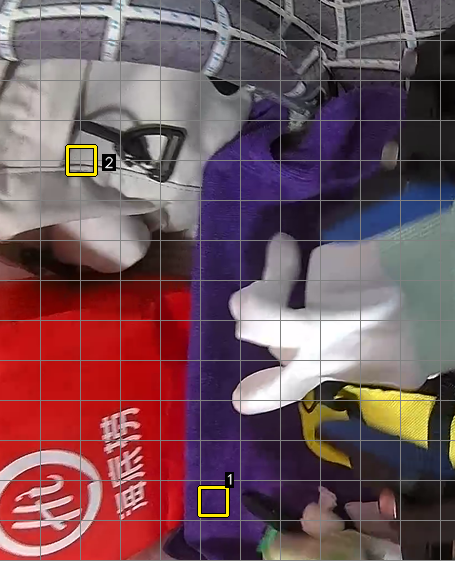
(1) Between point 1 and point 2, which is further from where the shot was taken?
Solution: point 1
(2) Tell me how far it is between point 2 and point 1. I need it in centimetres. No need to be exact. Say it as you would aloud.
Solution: twenty-seven centimetres
